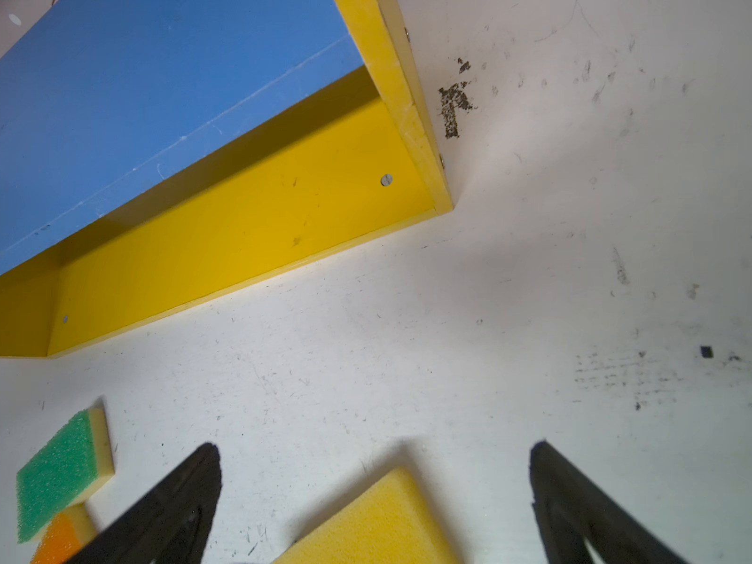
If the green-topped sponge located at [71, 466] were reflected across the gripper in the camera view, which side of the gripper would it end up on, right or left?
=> right
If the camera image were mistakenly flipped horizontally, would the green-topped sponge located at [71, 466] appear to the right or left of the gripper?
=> right
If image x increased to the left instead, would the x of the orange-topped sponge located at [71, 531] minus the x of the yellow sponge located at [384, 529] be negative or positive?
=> positive
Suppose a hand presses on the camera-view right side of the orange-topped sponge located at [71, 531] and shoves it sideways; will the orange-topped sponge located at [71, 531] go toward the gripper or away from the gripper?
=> away from the gripper
